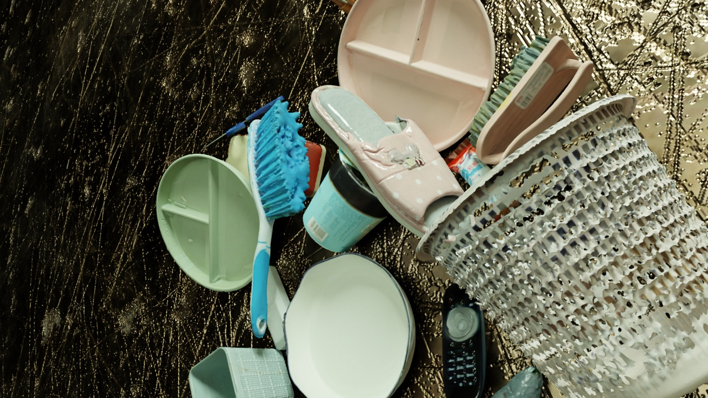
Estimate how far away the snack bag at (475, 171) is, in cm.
58.7
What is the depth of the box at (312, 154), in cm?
79.8
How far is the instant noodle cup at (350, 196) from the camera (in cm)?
66.4
